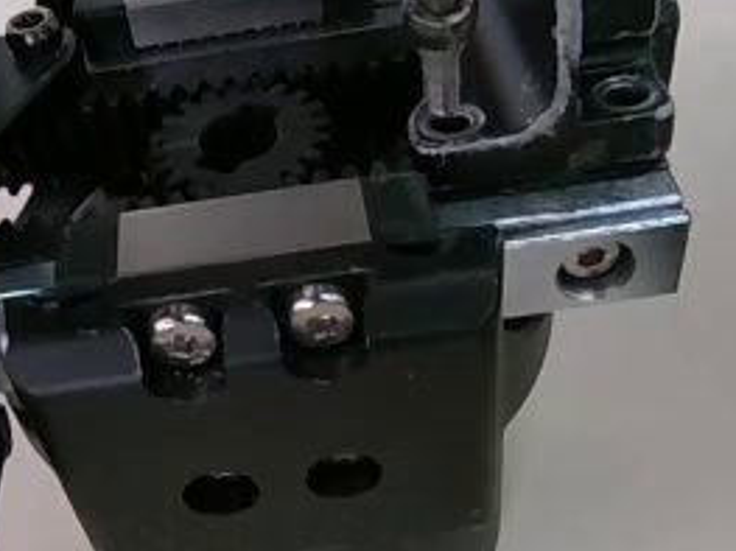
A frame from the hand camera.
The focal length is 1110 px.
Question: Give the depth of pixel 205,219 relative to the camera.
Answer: Depth: 8.2 cm.

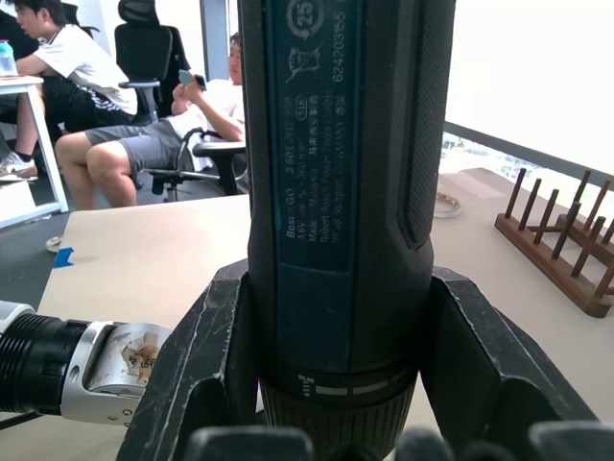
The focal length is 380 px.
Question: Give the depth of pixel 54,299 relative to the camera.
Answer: Depth: 38.7 cm.

